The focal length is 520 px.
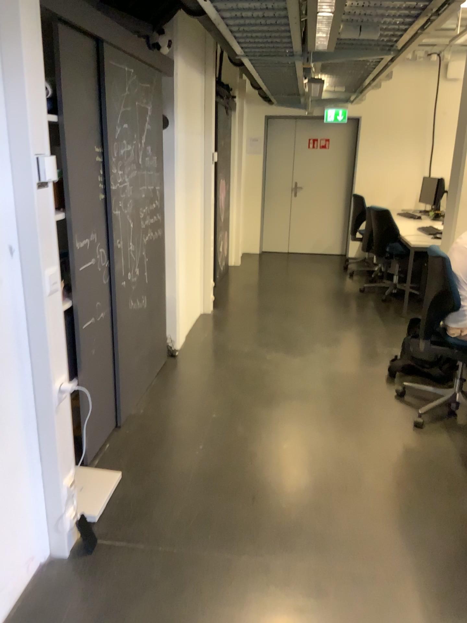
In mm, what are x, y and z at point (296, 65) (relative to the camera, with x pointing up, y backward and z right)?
(1512, -3291, 407)

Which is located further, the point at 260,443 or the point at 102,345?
the point at 260,443

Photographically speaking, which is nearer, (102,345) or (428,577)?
(428,577)

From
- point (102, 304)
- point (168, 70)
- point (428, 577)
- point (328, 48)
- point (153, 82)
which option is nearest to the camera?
point (428, 577)

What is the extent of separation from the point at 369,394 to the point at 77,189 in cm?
225

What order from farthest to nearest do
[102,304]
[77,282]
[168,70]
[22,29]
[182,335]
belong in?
1. [182,335]
2. [168,70]
3. [102,304]
4. [77,282]
5. [22,29]

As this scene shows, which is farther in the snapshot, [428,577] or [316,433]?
[316,433]

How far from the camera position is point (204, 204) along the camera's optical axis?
16.3 feet

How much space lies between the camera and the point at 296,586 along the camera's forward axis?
1929 millimetres

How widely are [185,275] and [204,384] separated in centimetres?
112

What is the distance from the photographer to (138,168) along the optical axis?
10.00ft

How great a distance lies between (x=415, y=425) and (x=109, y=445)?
177 centimetres

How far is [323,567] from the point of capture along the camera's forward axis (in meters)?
2.02

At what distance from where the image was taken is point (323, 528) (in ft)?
7.31

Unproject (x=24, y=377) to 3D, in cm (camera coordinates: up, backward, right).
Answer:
(-25, -178, -71)

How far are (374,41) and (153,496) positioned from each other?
2.64 metres

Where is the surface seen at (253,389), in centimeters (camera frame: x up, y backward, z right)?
(-57, -350, 14)

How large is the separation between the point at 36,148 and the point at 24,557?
57.0 inches

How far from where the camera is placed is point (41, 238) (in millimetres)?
1701

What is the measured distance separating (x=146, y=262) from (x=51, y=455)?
5.34 feet

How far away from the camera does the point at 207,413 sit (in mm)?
3158

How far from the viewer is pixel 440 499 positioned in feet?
7.99

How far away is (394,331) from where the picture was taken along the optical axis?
4.75m
